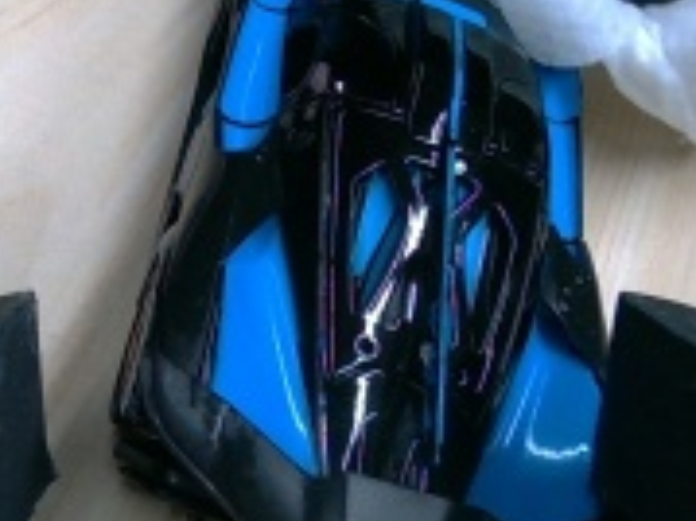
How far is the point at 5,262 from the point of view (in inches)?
4.81

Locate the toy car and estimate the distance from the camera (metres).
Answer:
[379, 243], 0.110 metres

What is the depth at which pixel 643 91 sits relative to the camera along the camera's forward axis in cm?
16.1

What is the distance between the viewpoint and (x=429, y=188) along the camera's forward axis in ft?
0.379

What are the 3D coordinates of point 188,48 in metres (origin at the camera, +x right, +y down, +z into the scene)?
(-0.030, -0.040, 0.159)

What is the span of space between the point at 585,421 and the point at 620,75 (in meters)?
0.076

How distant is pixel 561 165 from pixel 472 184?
0.071 ft

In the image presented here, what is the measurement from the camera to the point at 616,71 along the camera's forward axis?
15.7 centimetres

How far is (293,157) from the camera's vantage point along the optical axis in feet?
0.374

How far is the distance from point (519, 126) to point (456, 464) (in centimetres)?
5.1

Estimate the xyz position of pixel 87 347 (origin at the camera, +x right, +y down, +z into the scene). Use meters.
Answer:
(-0.038, 0.013, 0.120)

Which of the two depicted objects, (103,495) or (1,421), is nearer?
(1,421)

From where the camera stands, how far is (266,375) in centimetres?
9.6

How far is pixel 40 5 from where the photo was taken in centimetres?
15.0

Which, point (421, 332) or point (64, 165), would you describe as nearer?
point (421, 332)

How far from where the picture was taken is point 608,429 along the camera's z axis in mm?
92

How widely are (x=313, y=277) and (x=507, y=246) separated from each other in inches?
1.13
